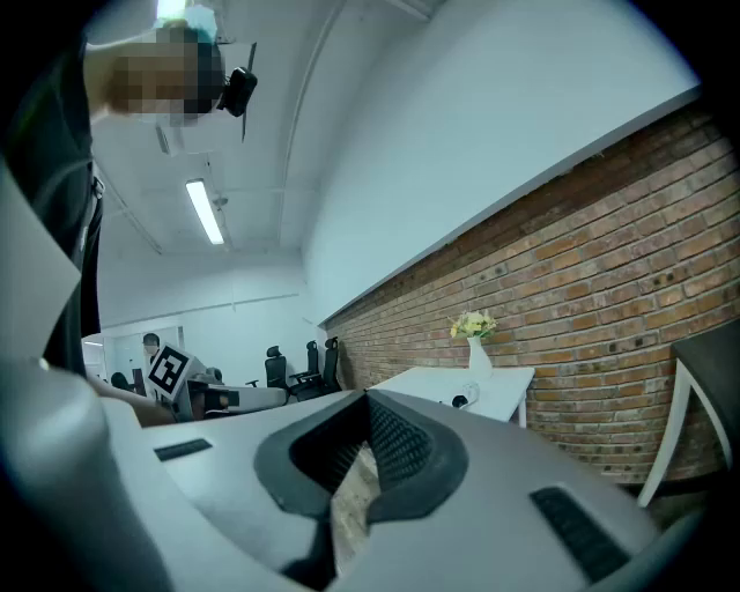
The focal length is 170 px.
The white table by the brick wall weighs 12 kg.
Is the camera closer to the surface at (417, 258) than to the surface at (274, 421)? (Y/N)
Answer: N.
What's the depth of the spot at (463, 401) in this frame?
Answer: 474 mm.
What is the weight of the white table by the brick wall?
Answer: 12 kg
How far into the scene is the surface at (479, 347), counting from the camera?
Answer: 677 mm.
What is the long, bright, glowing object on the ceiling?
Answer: A light fixture
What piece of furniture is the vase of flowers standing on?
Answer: A white table
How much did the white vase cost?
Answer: Can't tell from the photo
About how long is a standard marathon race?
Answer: A standard marathon is about 42.2 kilometres long.
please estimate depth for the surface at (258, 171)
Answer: 1588 mm.
